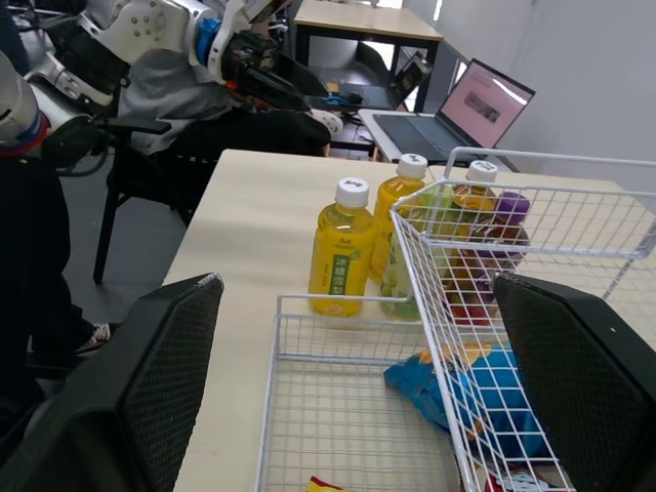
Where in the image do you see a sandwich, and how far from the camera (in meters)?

Not in the image.

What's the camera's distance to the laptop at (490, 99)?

1.057 m.

